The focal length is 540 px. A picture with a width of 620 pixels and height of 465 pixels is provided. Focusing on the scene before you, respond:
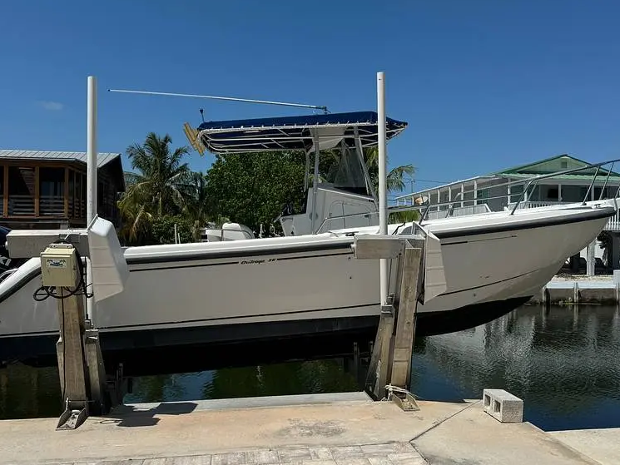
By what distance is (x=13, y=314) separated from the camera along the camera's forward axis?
5656mm

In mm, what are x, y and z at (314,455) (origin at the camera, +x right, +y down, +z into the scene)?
(36, 1475, 3574)

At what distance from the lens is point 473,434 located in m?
3.96

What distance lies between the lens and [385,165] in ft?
17.1

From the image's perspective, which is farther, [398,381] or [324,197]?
[324,197]

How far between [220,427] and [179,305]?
1.77m

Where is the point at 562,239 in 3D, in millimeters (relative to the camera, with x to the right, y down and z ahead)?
(3000, 79, 6259)

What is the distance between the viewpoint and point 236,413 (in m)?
4.57

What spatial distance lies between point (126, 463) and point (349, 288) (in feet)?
9.89

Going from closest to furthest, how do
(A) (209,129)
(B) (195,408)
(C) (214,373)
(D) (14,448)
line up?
(D) (14,448), (B) (195,408), (A) (209,129), (C) (214,373)

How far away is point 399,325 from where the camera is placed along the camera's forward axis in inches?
191

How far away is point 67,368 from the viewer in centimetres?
446

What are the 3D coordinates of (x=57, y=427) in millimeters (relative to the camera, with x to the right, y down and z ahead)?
(-1956, 1510, 4285)

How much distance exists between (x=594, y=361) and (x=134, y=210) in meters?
19.6

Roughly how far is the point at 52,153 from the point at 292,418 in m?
18.7

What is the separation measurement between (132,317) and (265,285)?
1.43 metres

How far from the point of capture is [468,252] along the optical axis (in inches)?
235

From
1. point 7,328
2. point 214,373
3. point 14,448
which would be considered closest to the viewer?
point 14,448

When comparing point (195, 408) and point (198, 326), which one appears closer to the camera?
point (195, 408)

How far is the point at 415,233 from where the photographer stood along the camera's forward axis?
5.21m

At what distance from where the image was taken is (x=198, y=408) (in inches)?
187

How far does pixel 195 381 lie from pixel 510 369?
5.20 m

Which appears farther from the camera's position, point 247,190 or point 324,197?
point 247,190
